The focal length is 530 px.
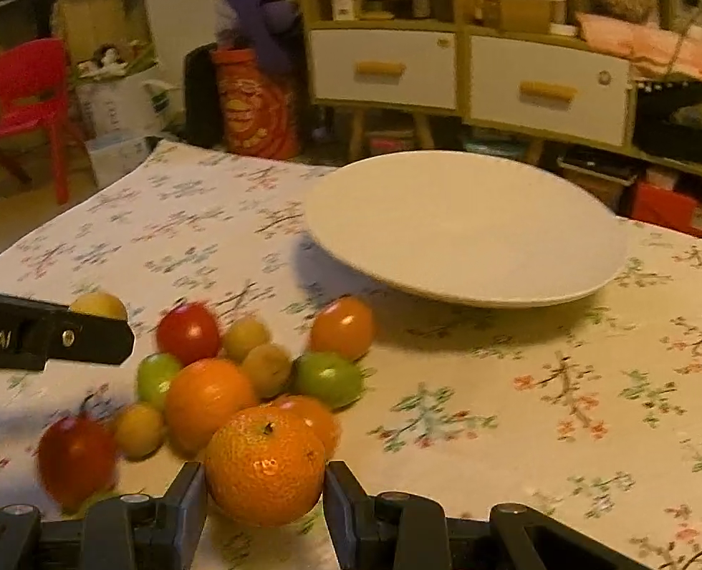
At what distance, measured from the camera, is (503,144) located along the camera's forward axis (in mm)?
1189

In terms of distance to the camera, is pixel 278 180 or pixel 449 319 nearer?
pixel 449 319

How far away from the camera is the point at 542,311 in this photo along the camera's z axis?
1.003ft

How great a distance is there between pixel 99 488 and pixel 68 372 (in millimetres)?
107

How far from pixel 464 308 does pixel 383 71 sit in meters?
1.00

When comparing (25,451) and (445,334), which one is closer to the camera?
(25,451)

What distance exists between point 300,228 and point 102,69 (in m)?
1.41

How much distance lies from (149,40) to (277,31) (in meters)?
0.69

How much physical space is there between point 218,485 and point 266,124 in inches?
55.67

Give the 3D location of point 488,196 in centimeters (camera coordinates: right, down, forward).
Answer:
(10.4, -6.8, 39.1)

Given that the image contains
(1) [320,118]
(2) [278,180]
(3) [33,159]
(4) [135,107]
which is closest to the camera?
(2) [278,180]

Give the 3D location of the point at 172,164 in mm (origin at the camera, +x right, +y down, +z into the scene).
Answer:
(-187, -133, 541)

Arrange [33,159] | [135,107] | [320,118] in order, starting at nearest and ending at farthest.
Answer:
[320,118] < [135,107] < [33,159]

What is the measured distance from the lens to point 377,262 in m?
0.32

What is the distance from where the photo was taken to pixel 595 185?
112.4cm

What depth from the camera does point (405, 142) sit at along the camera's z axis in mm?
1299

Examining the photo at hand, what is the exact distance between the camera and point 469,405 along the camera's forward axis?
0.24m

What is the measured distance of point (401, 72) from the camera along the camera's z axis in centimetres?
116.4

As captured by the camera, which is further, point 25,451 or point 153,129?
point 153,129

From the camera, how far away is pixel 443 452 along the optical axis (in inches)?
8.56

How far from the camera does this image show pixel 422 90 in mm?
1168

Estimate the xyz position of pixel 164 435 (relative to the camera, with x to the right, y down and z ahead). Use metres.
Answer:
(-0.086, 0.070, 0.231)

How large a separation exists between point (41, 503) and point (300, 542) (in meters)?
0.12
